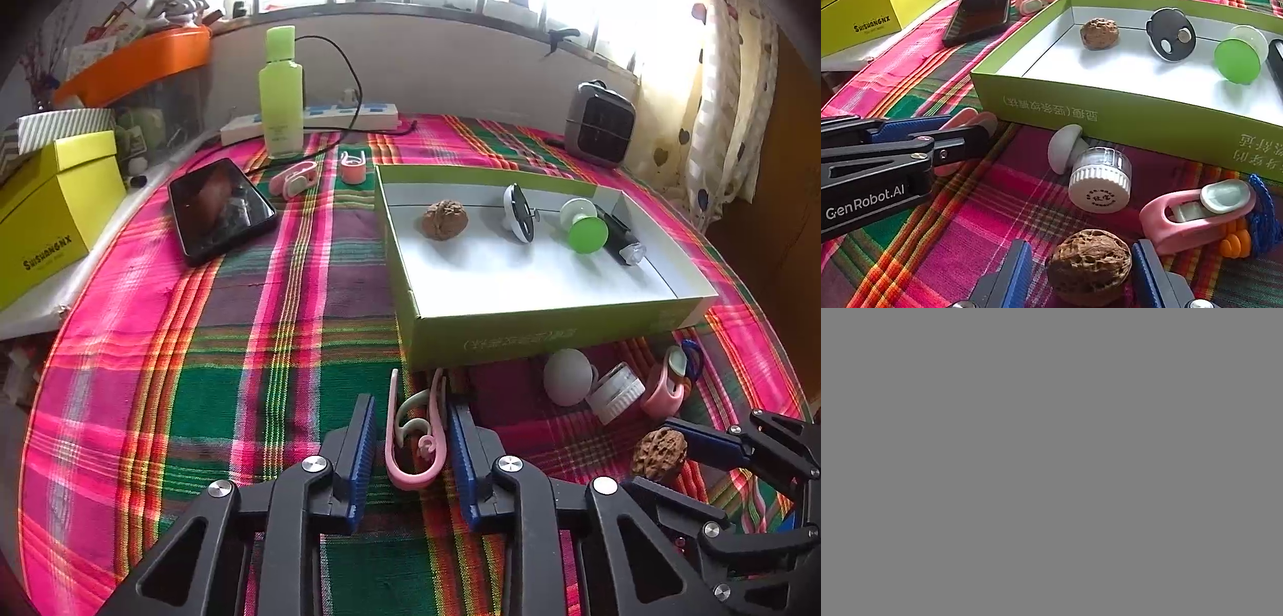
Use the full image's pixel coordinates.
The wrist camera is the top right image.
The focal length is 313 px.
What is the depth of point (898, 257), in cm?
14.1
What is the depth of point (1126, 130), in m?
0.157
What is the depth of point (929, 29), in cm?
35.4
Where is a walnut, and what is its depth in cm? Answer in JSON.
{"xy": [1089, 272], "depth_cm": 10.1}
